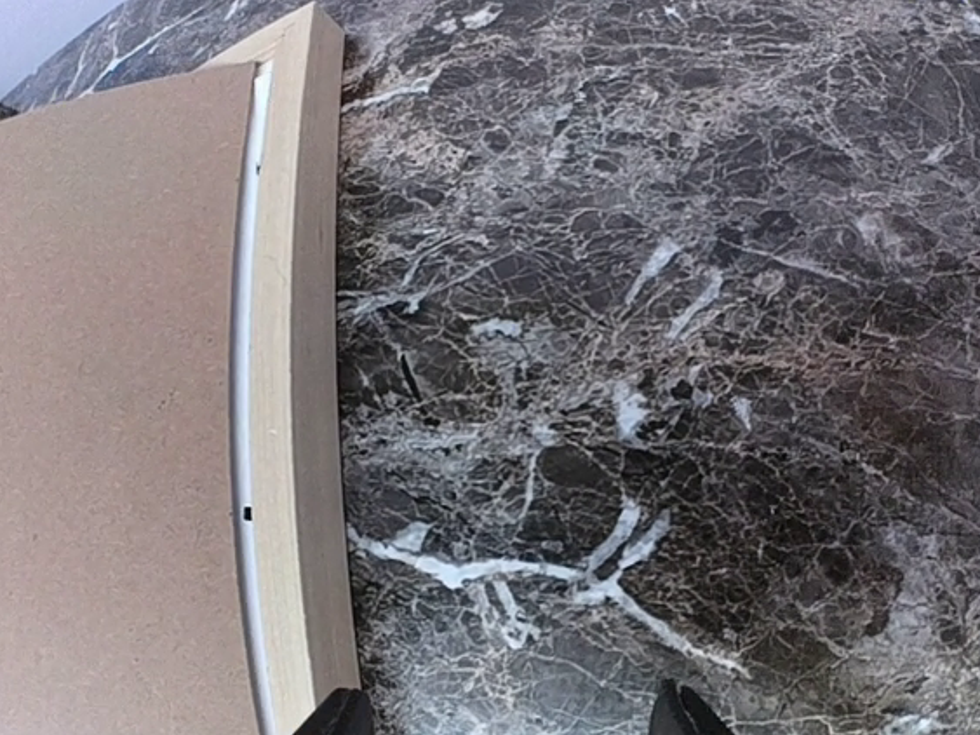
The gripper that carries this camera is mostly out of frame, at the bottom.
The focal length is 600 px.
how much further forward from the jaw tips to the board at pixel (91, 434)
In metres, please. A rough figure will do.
0.08 metres
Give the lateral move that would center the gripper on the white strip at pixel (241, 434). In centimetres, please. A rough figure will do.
8 centimetres left
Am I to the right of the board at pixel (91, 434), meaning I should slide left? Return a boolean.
true
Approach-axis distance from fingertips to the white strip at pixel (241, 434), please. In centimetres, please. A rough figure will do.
9 centimetres
